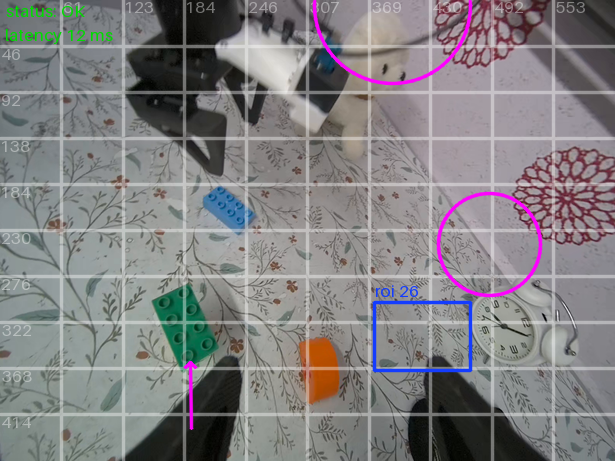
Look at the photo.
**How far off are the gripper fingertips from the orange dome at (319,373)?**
22.4 cm.

